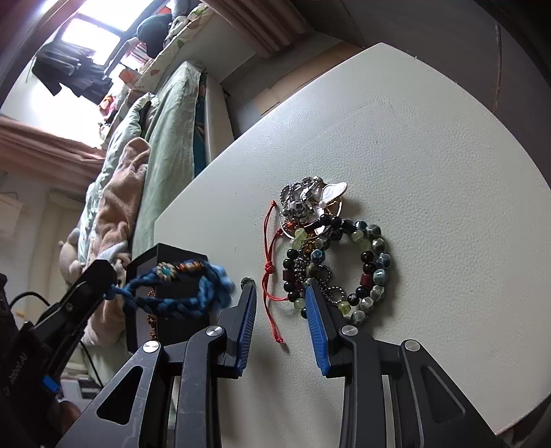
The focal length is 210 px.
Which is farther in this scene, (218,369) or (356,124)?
(356,124)

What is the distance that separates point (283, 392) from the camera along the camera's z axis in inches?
5.19

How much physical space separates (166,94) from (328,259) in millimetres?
1073

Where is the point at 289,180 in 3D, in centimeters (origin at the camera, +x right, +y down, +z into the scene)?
(1.0, -4.9, 17.9)

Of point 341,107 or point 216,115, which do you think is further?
point 216,115

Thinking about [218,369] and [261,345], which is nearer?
[218,369]

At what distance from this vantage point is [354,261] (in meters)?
0.131

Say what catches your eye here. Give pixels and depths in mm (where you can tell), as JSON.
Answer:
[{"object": "white table", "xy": [430, 155], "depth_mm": 110}, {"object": "blue bracelet", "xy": [179, 293]}, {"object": "black box", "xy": [165, 257], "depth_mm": 176}, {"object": "red cord", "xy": [270, 262]}]

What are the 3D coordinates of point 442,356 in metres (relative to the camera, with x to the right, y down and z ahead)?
(0.094, 0.069, 0.080)

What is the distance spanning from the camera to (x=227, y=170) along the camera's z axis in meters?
0.239

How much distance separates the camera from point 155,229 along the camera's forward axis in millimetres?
326

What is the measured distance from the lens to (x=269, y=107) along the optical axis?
0.974m

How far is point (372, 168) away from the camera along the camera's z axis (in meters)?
0.136

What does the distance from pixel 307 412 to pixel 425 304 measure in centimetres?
11.2

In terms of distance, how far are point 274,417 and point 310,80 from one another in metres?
1.186

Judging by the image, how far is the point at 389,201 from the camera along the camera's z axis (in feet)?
0.410

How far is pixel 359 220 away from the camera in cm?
13.6
